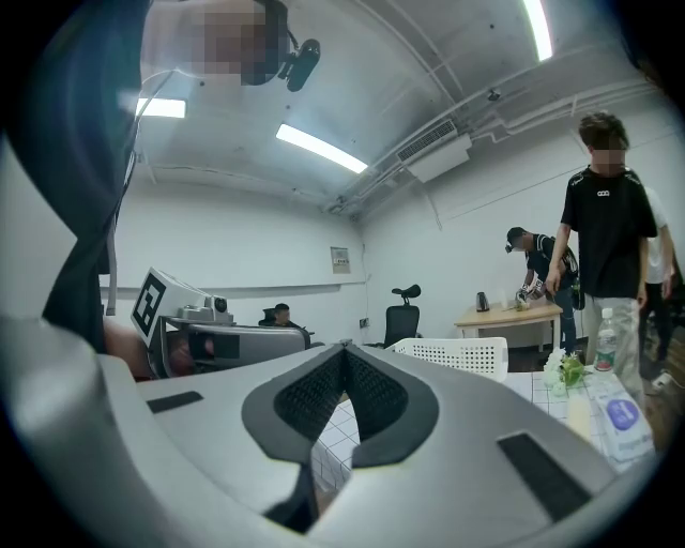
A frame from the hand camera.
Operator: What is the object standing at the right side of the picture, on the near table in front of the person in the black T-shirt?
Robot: It is a clear plastic bottle with a white cap.
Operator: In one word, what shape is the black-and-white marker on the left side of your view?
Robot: Square
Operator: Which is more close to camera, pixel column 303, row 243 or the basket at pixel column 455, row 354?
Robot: The basket at pixel column 455, row 354
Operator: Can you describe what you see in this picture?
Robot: A wide-angle view past gripper jaws shows a white-walled room with several people, an office chair, a wooden table at the back, and a nearer table holding various items.
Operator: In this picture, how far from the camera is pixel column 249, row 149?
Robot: 1.79 m
